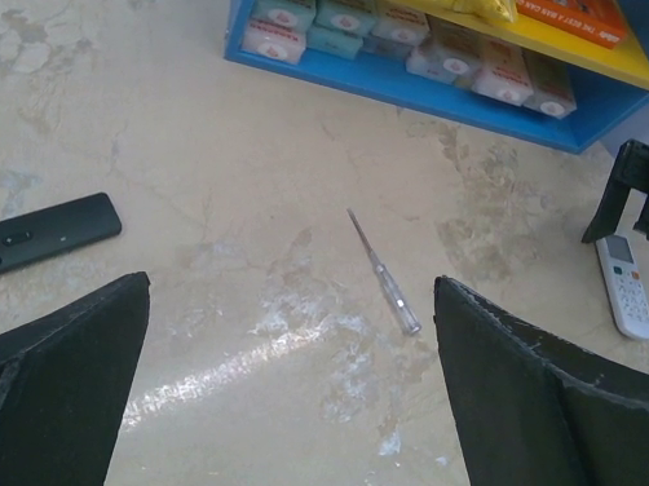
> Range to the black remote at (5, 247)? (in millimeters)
About 362 millimeters from the camera.
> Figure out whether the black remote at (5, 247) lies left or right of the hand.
Going by the photo, left.
